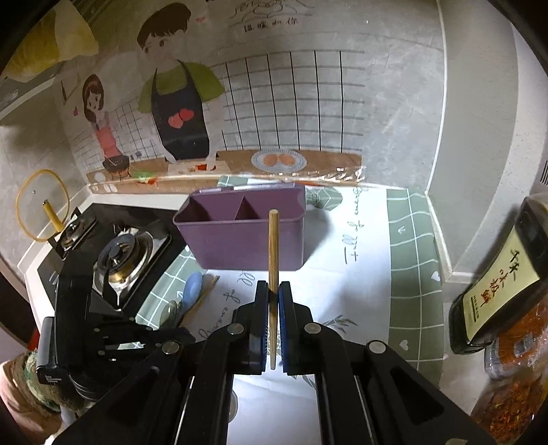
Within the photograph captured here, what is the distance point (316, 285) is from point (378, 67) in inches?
14.26

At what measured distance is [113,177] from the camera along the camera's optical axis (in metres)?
0.636

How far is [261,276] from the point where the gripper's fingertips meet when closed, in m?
0.203

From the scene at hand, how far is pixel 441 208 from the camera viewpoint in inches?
10.68

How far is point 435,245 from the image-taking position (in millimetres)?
253

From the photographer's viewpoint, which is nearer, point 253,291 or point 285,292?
point 285,292

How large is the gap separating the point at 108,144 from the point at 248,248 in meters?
0.673

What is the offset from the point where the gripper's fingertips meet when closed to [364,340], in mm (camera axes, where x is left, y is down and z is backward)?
(-117, 103, -98)

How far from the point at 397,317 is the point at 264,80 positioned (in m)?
0.432

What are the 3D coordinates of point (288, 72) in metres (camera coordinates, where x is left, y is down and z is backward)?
(-0.026, -0.270, -0.280)

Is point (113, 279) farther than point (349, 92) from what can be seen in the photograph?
Yes

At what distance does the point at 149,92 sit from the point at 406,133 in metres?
0.563

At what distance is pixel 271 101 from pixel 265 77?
48 millimetres

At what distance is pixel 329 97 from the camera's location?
11.45 inches

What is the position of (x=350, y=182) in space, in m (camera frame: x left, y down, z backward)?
(-0.148, -0.095, -0.375)

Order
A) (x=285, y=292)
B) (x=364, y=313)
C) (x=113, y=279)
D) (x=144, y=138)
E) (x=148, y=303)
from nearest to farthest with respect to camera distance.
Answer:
(x=285, y=292) < (x=364, y=313) < (x=148, y=303) < (x=113, y=279) < (x=144, y=138)

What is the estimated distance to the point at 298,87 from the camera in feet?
0.967

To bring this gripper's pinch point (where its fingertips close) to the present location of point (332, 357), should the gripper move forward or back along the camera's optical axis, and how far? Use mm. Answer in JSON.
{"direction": "back", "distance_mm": 68}

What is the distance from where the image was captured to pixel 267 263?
0.316 metres

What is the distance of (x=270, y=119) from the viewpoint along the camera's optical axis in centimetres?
35.4

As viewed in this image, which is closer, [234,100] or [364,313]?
[364,313]

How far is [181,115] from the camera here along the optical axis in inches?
15.48

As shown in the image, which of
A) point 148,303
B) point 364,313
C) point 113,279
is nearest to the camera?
point 364,313

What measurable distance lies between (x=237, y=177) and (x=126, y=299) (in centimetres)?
34.7

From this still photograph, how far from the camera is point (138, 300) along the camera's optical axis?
30.7 cm

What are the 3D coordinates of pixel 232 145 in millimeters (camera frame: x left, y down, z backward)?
(86, -186, -417)

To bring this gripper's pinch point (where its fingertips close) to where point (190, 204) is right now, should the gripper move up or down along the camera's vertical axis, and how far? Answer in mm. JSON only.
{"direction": "up", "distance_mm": 82}
